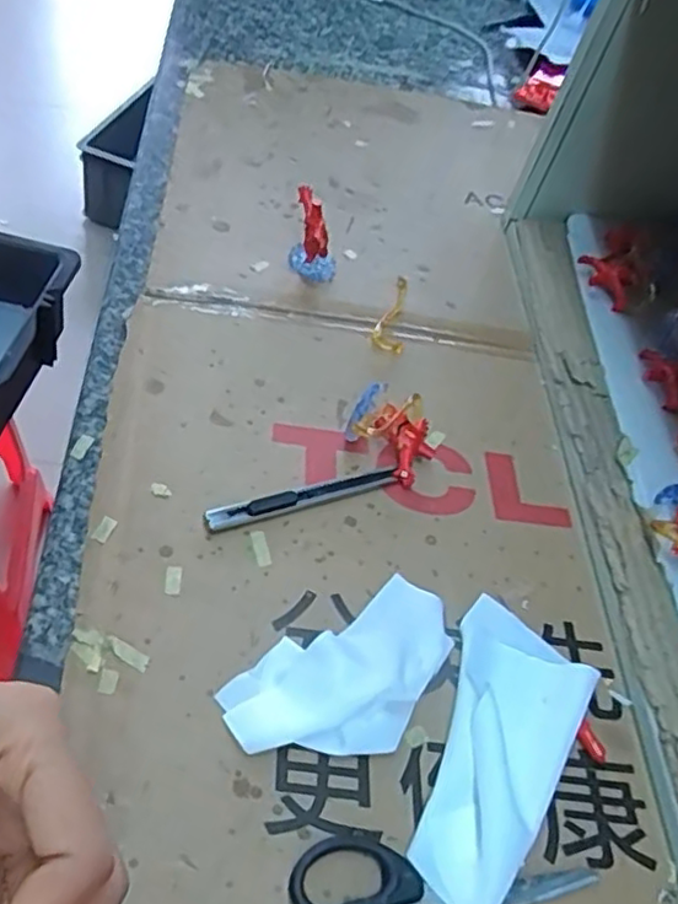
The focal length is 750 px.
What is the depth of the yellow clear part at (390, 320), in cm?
49.4
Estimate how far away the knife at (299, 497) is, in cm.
40.4
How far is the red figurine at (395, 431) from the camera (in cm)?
42.8
